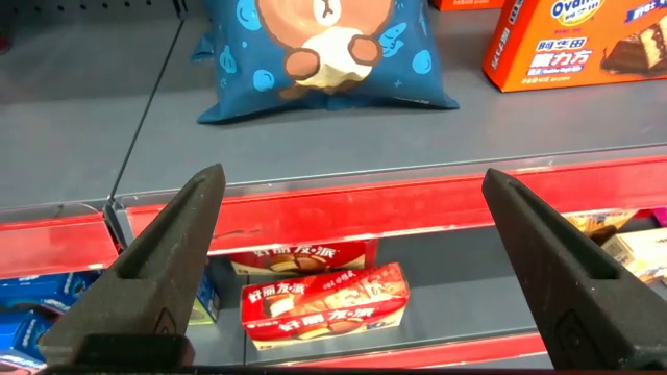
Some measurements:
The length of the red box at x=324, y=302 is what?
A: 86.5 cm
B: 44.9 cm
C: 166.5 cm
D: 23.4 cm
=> D
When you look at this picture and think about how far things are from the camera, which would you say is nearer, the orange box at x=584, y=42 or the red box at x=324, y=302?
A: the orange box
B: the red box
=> A
